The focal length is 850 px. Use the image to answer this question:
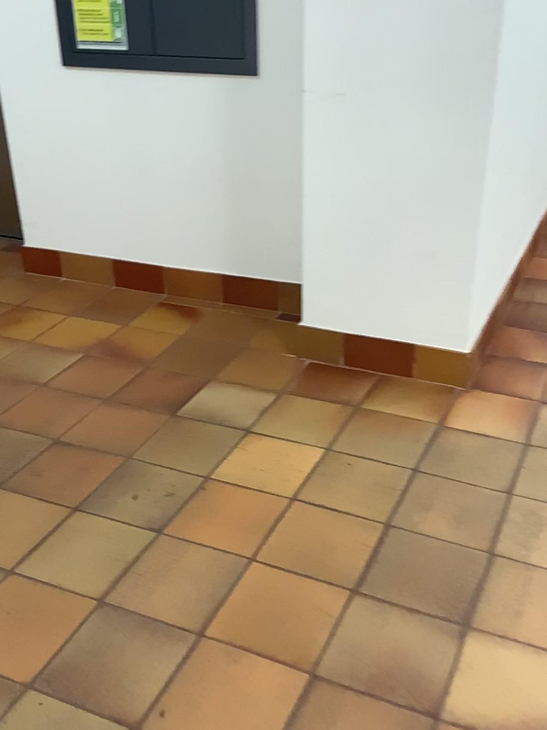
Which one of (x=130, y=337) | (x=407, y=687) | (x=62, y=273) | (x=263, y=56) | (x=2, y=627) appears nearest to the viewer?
(x=407, y=687)

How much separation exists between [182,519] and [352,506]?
42 centimetres

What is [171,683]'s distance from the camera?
5.46 feet

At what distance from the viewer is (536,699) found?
164 cm

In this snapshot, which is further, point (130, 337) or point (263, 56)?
point (130, 337)

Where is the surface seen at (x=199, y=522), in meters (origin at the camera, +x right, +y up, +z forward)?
(-0.18, -0.39, 2.10)

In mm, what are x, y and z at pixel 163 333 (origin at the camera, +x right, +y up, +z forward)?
(-399, 113, 3075)

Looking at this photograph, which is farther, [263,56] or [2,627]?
[263,56]

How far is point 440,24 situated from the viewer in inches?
89.2

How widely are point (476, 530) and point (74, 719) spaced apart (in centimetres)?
102

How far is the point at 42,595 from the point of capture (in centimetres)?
188

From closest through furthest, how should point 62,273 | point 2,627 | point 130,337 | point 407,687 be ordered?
point 407,687, point 2,627, point 130,337, point 62,273

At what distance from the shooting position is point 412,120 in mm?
2405

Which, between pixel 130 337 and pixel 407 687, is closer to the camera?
pixel 407 687

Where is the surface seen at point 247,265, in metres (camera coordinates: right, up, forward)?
(-0.10, 0.38, 3.25)

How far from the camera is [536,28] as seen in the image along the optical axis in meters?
2.54

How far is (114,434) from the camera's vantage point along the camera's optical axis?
97.4 inches

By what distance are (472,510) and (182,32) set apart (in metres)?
1.88

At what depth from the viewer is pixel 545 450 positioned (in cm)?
238

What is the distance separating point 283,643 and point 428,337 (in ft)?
4.01

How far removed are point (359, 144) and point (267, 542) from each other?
119 cm

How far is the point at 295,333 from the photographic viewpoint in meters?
3.01

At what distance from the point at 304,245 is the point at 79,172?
1137 mm
